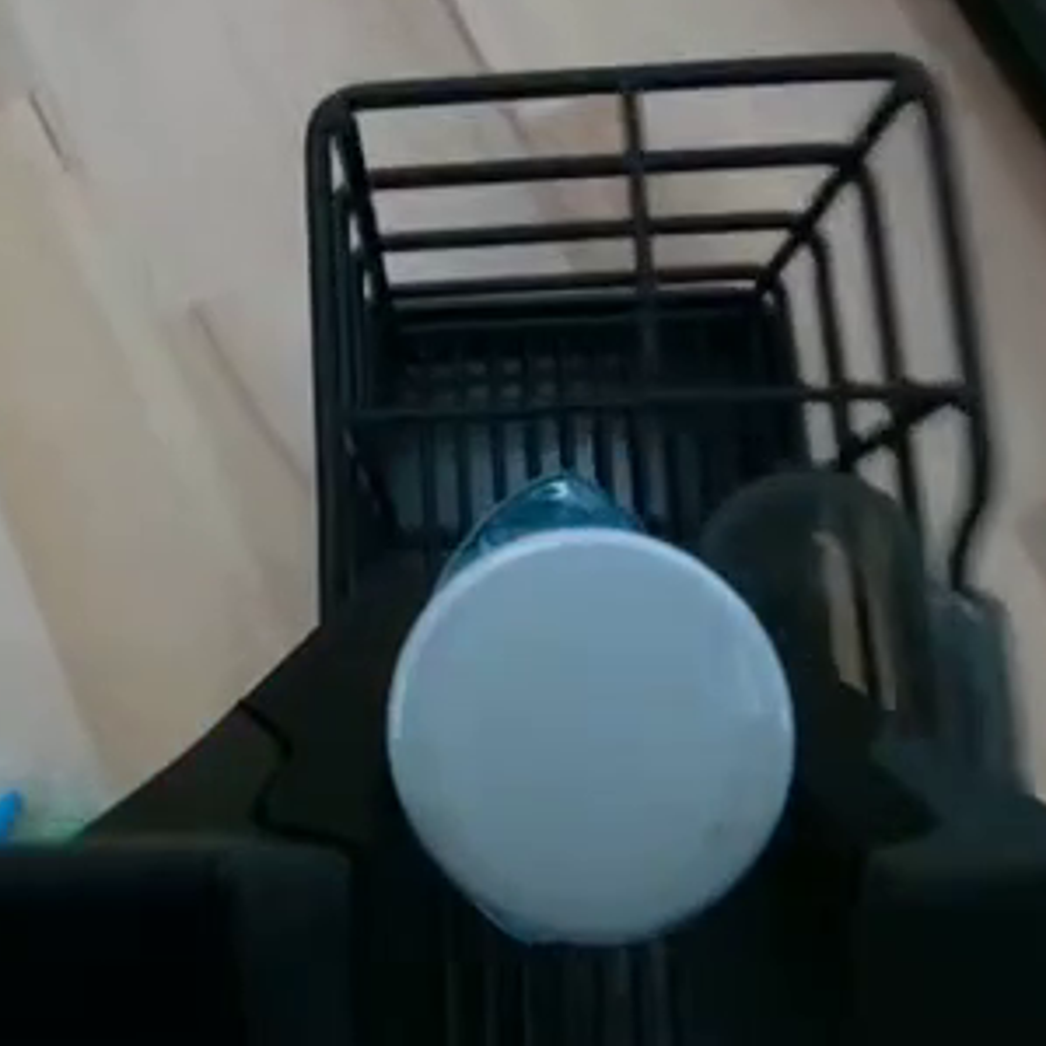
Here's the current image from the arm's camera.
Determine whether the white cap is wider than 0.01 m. yes
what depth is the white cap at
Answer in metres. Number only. 0.066
